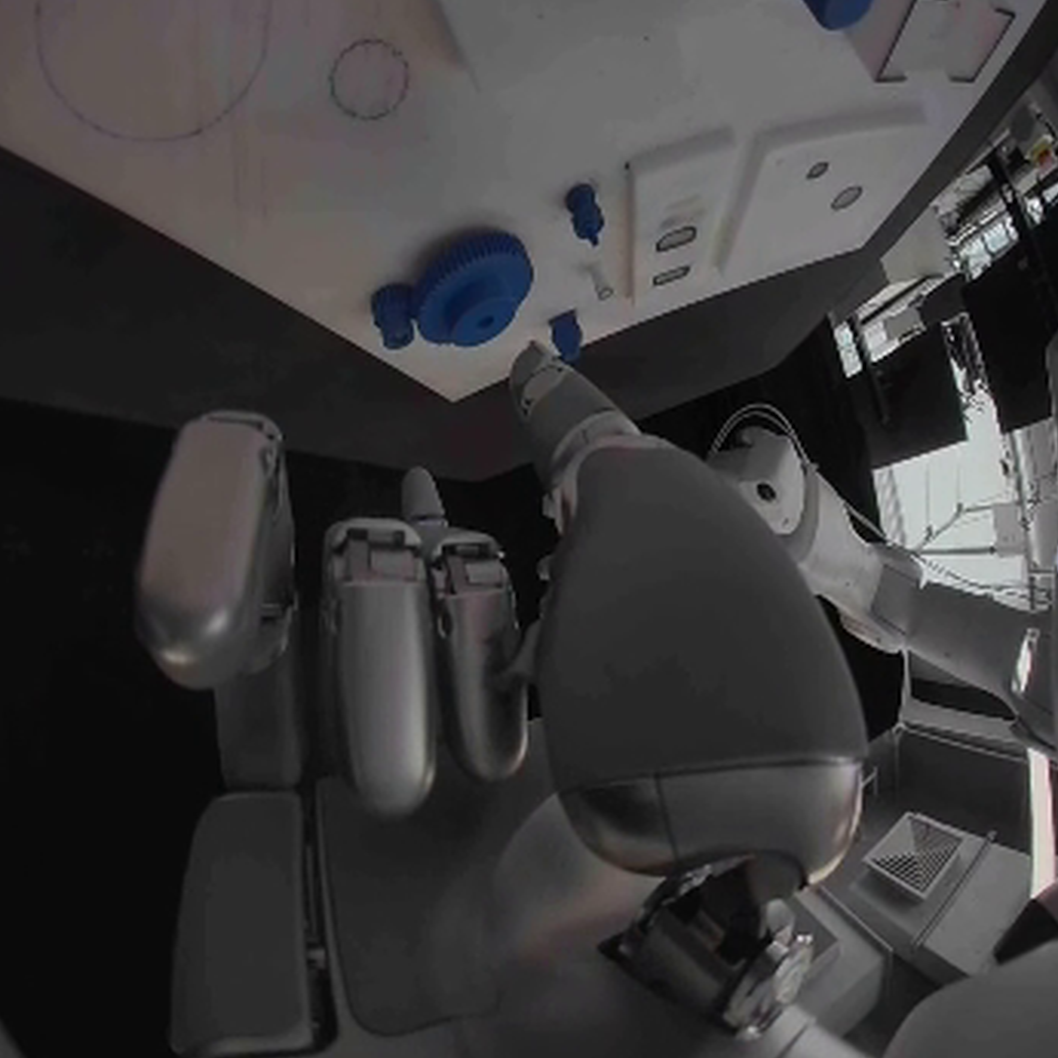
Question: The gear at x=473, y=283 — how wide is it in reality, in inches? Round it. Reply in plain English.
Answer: Measured across, the gear at x=473, y=283 comes to 2 inches.

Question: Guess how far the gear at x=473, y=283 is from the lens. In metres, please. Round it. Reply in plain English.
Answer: The depth of the gear at x=473, y=283 is 0.18 metres.

